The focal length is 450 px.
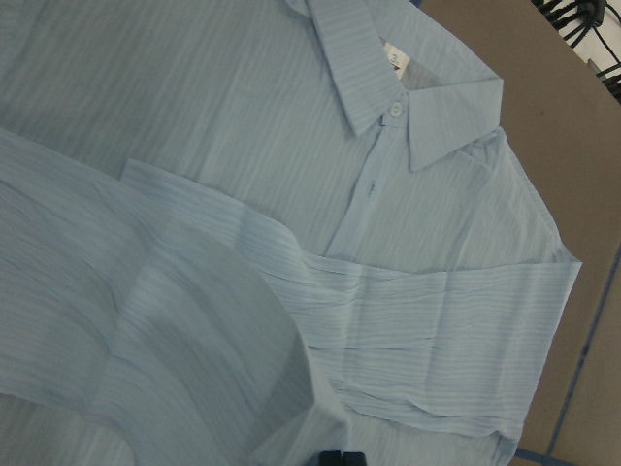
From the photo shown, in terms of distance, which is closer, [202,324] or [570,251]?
[202,324]

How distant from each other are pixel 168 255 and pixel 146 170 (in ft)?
0.249

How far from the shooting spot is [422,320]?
0.392 metres

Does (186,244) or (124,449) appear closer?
(186,244)

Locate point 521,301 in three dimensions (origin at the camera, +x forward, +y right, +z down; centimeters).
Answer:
(45.4, 21.2, 6.6)

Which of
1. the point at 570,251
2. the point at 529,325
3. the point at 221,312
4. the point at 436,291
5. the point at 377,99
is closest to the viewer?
the point at 221,312

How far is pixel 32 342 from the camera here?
232 millimetres

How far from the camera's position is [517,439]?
0.453 metres

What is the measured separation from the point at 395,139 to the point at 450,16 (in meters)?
0.120

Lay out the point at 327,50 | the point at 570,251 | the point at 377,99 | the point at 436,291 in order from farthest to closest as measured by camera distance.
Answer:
the point at 570,251 > the point at 436,291 > the point at 377,99 > the point at 327,50

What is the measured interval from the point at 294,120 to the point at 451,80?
0.158 m

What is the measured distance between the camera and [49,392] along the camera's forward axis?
9.41 inches

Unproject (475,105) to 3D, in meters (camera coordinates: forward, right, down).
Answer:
(0.403, 0.147, -0.116)

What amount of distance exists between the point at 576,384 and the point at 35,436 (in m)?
0.540

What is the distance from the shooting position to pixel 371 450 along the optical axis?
14.83 inches

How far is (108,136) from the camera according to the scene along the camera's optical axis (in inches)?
10.29

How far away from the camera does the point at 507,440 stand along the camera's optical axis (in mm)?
454

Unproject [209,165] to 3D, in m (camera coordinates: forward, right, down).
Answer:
(0.291, -0.066, -0.045)

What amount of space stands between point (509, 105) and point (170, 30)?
31.2cm

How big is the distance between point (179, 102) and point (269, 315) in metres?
0.155

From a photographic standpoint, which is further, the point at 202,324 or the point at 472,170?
the point at 472,170

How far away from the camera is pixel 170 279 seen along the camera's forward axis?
0.220 metres

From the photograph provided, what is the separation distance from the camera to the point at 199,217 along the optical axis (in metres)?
0.289
